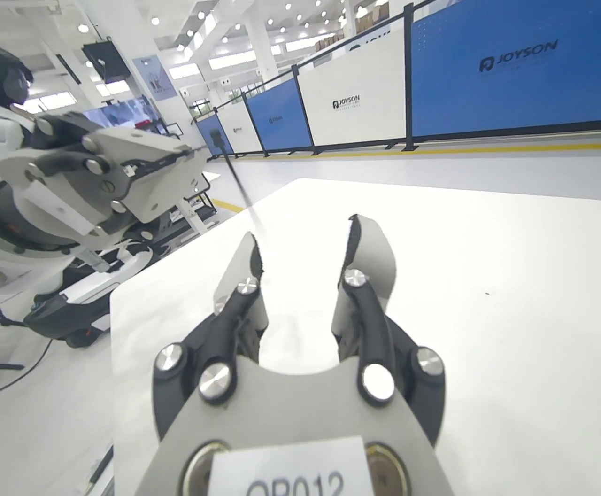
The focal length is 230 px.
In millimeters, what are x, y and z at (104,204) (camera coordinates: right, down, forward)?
(-140, -23, 146)

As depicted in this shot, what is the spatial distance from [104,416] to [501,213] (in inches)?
64.81

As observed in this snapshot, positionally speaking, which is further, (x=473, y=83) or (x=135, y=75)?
(x=135, y=75)

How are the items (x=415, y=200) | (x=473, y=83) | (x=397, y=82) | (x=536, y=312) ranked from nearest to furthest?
(x=536, y=312) → (x=415, y=200) → (x=473, y=83) → (x=397, y=82)

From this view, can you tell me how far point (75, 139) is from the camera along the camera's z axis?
0.419ft

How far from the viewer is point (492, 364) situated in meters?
0.179

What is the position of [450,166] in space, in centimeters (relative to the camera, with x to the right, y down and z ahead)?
(116.4, -56.1, 167.6)

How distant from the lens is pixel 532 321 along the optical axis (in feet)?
0.639

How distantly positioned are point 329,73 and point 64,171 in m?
2.894

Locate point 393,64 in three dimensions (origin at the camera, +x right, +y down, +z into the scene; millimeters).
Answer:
(820, -1575, 1932)

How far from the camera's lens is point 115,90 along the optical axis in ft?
13.216

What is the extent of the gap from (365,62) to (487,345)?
2.637 metres

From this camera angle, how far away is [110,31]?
11.430 ft

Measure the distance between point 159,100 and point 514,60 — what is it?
5.269 meters

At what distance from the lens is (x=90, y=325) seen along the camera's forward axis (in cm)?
129.8

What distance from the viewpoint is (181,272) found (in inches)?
17.13

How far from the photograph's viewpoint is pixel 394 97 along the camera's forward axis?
2076mm

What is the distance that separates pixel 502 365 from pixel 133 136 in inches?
12.51

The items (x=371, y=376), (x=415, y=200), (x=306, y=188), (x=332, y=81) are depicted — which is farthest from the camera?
(x=332, y=81)

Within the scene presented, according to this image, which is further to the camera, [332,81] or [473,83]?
[332,81]

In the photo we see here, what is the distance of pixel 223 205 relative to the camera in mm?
2567

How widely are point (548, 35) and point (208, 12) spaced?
575.5 cm

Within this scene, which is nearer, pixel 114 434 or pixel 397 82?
pixel 114 434
